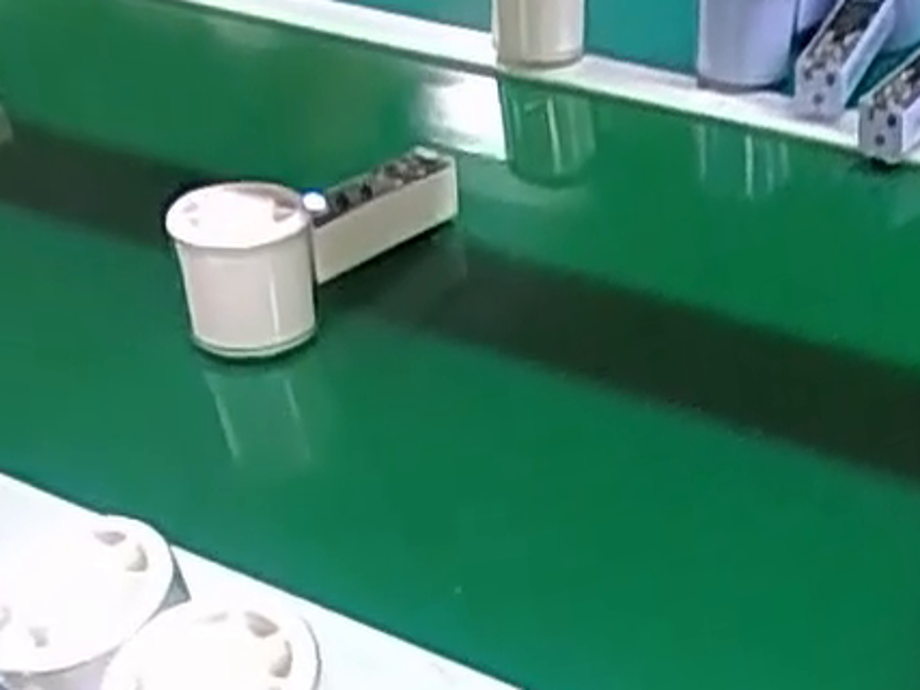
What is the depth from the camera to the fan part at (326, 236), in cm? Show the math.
Edges: (172, 250), (458, 201)
Actual size across the line of sight ≈ 12.8 cm
Apparent size = √((458 − 172)² + (250 − 201)²) = 290 px
Focal length ≈ 1420 px
Depth = focal length × actual size / apparent size = 1420 × 12.8 / 290 = 62.7 cm
